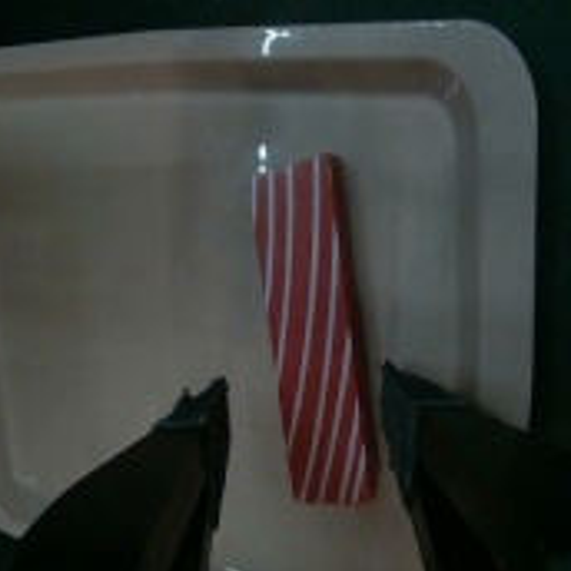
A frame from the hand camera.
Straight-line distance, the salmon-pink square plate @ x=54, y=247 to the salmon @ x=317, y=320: 103 millimeters.
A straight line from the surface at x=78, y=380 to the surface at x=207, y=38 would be 102 millimeters long.
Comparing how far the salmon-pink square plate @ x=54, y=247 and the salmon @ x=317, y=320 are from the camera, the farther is the salmon-pink square plate.
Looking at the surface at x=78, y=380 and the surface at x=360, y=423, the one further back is the surface at x=78, y=380.
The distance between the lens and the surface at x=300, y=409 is 143 millimeters.
